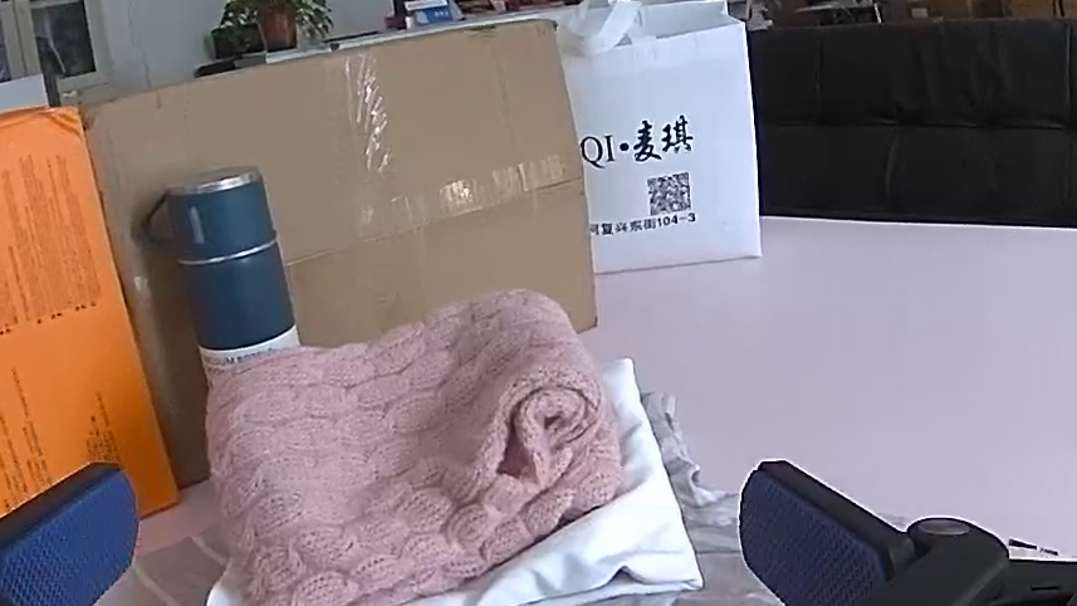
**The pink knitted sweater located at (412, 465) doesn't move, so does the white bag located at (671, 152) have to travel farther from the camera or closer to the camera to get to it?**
closer

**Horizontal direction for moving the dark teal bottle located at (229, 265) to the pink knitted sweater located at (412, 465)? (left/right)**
right

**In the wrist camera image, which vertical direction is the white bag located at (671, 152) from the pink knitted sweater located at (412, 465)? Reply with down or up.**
up

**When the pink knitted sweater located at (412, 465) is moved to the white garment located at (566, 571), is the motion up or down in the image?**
down

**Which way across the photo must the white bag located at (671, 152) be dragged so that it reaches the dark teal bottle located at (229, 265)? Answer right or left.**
left

